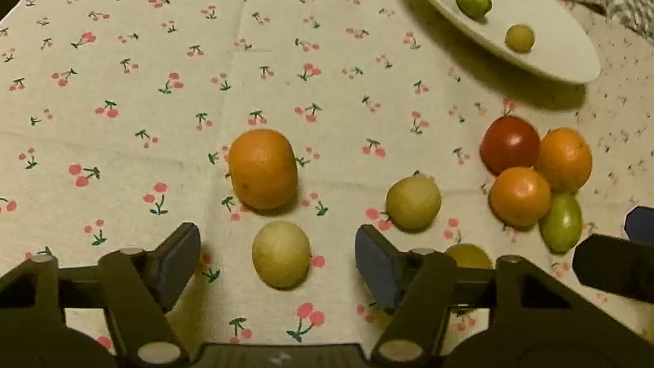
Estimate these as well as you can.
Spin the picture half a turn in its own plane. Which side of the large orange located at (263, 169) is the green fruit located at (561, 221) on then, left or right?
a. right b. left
b
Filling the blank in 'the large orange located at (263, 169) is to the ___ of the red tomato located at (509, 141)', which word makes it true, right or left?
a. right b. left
b
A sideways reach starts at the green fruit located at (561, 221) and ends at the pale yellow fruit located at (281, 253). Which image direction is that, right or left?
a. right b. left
b
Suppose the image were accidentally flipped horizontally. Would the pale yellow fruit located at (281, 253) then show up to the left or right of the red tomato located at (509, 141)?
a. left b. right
b
